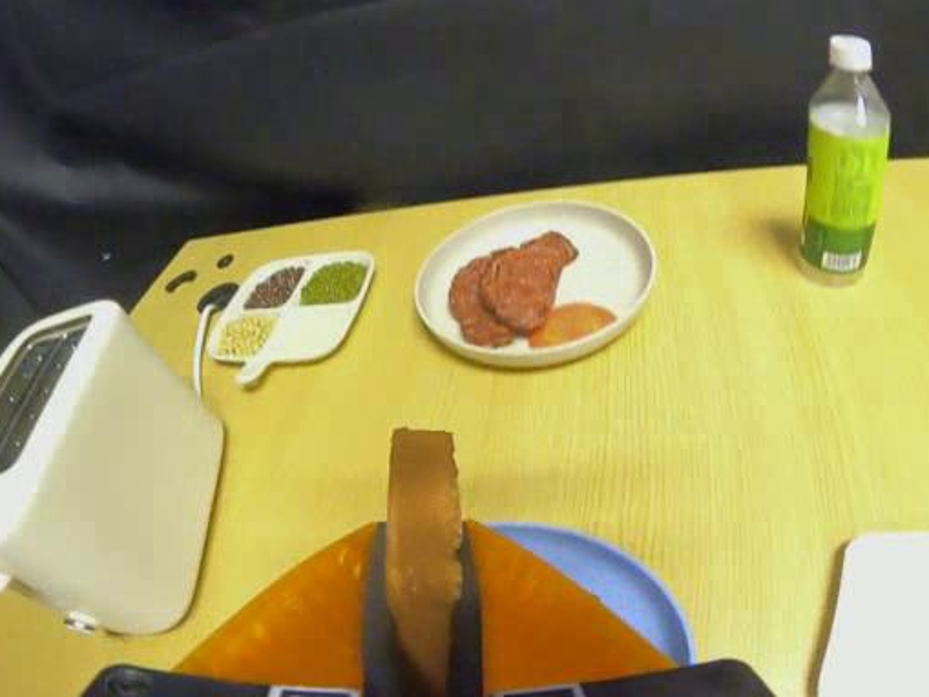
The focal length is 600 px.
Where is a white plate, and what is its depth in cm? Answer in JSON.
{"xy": [614, 267], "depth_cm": 49.0}
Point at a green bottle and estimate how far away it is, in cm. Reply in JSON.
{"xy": [849, 121], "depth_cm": 31.6}
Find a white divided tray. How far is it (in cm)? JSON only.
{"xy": [307, 325], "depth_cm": 52.0}
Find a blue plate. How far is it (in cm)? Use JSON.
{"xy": [606, 572], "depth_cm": 27.5}
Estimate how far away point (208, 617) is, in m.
0.311
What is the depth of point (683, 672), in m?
0.067
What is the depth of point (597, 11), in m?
0.506
